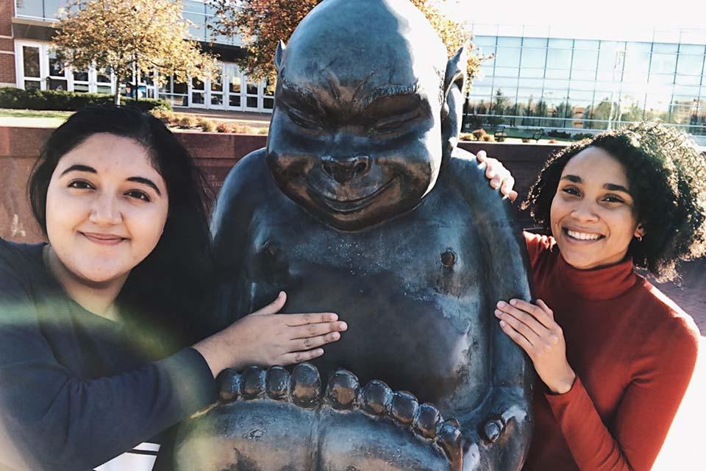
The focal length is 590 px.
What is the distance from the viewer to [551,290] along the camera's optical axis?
199 cm

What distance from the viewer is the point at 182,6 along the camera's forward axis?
1566cm

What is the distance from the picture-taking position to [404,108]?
1.35m

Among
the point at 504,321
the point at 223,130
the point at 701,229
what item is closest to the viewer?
the point at 504,321

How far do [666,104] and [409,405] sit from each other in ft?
92.8

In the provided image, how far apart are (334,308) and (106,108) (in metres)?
0.77

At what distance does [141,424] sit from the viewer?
1235 mm

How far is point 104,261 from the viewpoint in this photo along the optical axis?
53.9 inches

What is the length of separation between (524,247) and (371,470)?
28.1 inches

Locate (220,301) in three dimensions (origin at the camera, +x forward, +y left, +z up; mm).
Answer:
(1724, 385, -191)

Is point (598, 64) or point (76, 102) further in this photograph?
point (598, 64)

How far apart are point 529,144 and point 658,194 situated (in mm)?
7641

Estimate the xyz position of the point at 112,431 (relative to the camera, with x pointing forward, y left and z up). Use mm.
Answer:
(1197, 485, -394)

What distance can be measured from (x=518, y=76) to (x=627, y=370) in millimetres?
26126

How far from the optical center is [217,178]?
7.03 meters

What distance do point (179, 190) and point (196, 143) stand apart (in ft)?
17.7

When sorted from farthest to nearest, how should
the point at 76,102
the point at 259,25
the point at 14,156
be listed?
1. the point at 76,102
2. the point at 259,25
3. the point at 14,156

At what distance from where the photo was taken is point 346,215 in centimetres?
142

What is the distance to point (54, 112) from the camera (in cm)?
1611

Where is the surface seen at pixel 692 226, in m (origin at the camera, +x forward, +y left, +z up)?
(1.85, -1.06, 0.03)

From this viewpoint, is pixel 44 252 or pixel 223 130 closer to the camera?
pixel 44 252

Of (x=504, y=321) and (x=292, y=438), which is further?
(x=504, y=321)

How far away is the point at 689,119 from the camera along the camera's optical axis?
25.8 meters
